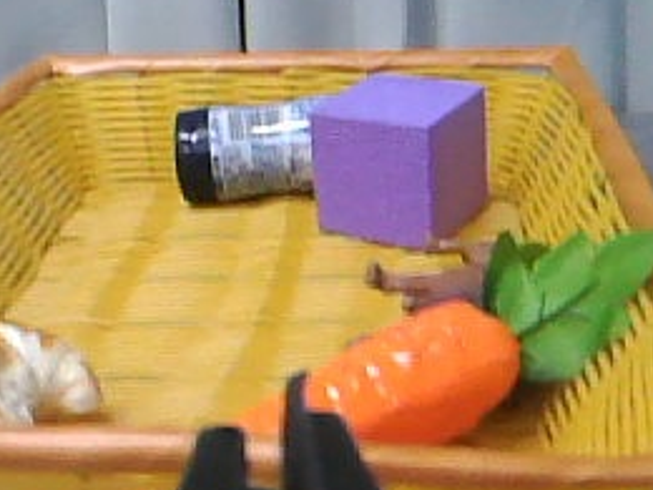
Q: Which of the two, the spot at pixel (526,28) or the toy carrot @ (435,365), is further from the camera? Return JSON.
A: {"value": "spot at pixel (526,28)"}
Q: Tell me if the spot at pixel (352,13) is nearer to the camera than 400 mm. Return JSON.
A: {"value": false}
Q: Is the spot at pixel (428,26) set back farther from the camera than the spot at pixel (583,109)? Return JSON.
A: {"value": true}
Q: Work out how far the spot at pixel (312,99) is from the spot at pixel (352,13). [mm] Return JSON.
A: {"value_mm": 178}
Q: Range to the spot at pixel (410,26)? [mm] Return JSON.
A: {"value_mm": 768}
